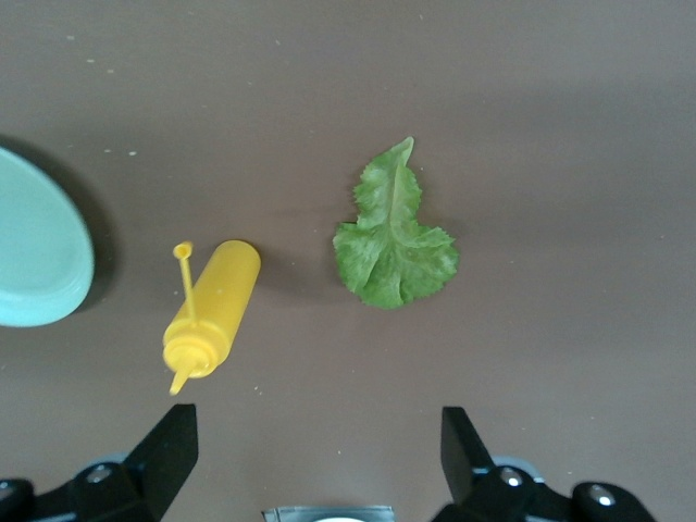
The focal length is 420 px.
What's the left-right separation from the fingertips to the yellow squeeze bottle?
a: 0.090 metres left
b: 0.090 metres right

a

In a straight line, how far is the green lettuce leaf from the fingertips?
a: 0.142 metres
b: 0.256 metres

b

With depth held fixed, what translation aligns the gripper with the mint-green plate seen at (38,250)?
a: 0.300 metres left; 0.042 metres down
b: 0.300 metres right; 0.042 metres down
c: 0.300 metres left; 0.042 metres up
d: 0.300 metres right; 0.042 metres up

c

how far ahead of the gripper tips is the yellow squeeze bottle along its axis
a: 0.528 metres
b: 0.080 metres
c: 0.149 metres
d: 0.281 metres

c

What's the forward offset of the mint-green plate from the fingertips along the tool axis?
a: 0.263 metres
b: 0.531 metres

a

